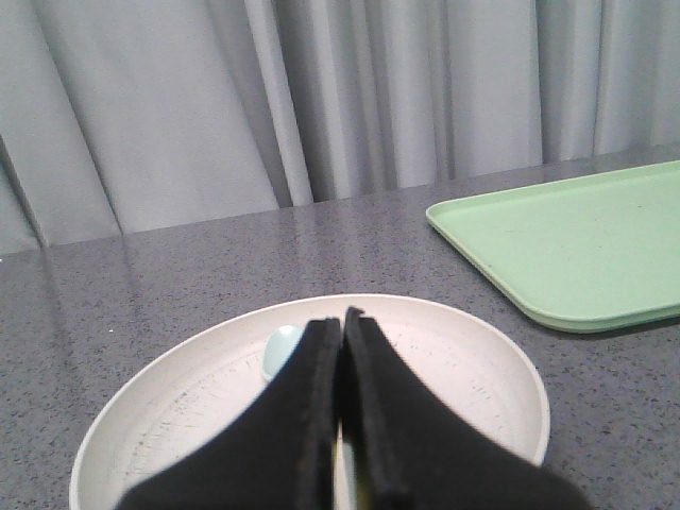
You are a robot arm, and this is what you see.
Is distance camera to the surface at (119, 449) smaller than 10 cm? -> No.
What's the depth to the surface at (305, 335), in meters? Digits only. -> 0.102
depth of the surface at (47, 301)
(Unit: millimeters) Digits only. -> 465
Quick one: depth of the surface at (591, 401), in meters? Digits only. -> 0.248
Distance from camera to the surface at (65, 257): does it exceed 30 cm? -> Yes.
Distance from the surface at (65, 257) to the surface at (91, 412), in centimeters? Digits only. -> 33.3
